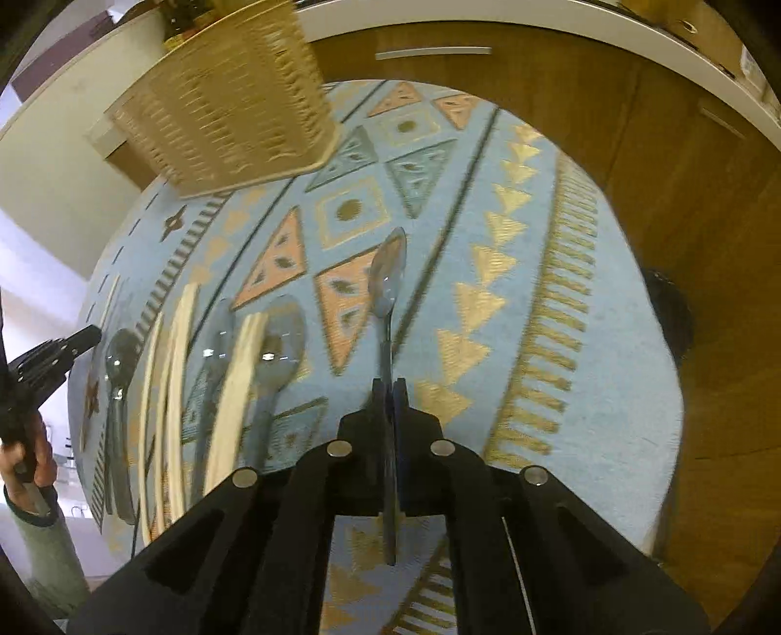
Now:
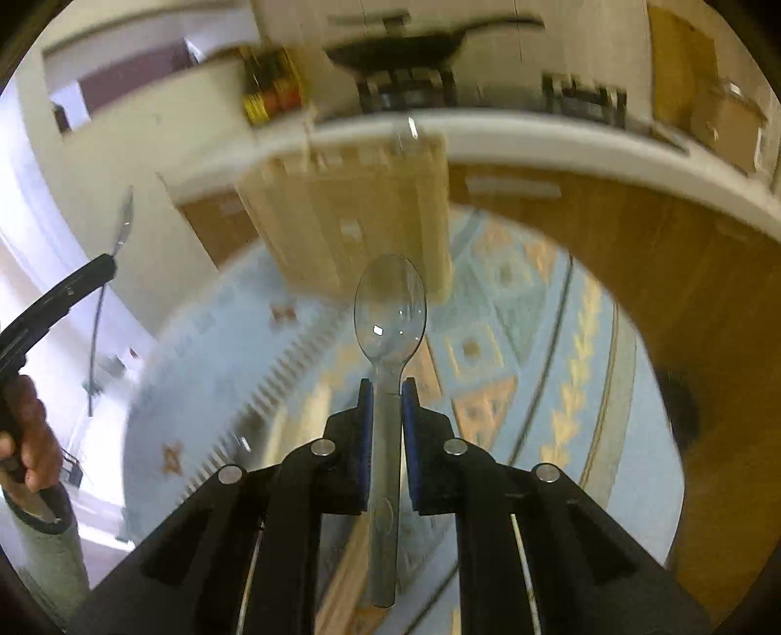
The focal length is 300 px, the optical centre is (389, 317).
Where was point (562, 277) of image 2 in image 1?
[483, 124]
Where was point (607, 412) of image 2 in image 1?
[551, 284]
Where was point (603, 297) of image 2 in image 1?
[540, 139]
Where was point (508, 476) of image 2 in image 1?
on the gripper
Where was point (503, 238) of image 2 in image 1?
[410, 96]
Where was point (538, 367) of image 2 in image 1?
[439, 222]
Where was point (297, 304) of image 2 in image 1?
[185, 209]
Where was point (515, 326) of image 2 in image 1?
[409, 177]
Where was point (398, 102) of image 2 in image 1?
[311, 1]
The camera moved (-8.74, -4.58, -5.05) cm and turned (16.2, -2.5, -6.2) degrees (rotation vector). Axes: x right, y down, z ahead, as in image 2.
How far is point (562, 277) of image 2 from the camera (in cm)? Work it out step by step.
In image 1: (483, 124)
Lens distortion: too large to triangulate
Depth ≈ 29.0 cm
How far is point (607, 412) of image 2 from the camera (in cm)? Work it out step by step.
In image 1: (551, 284)
Lens distortion: too large to triangulate
Depth ≈ 19.3 cm
